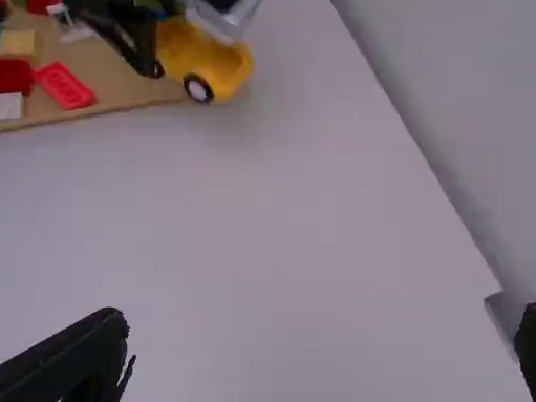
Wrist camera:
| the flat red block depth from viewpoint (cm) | 43.2 |
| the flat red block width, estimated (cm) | 3.2 |
